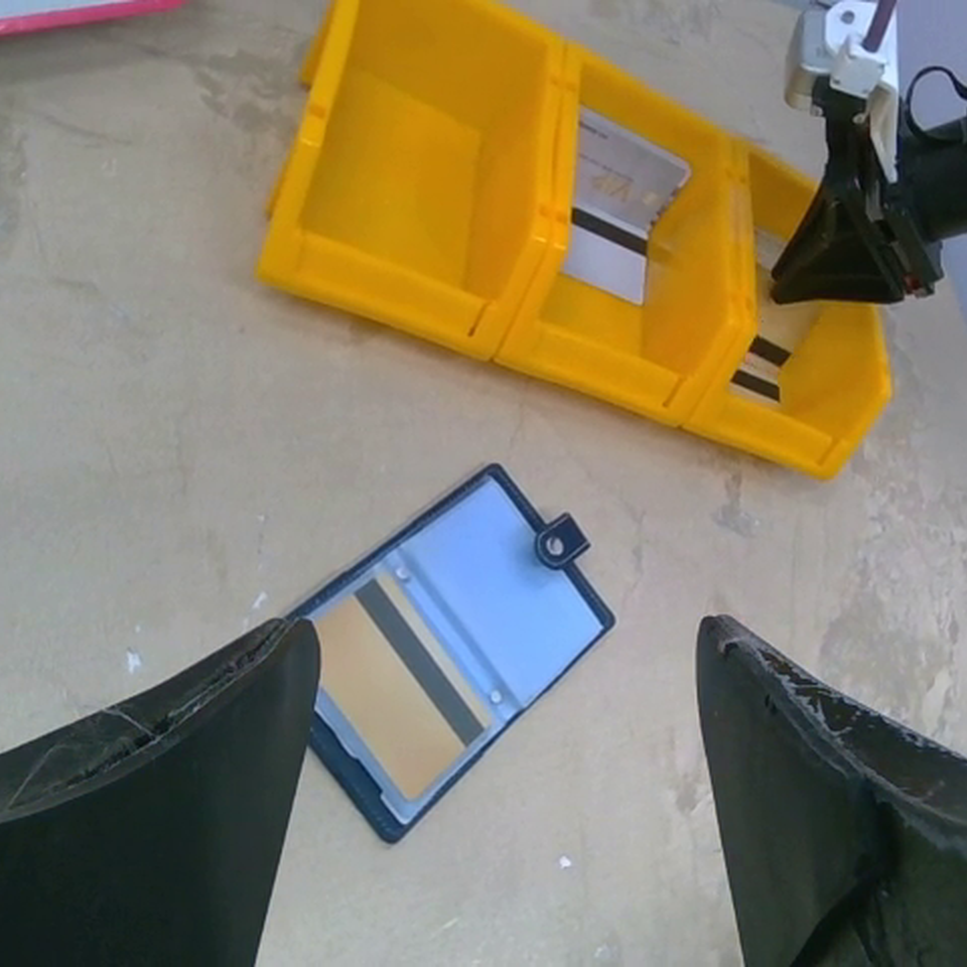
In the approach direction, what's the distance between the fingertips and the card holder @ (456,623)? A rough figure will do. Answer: roughly 14 cm
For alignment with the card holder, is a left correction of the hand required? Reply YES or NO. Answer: YES
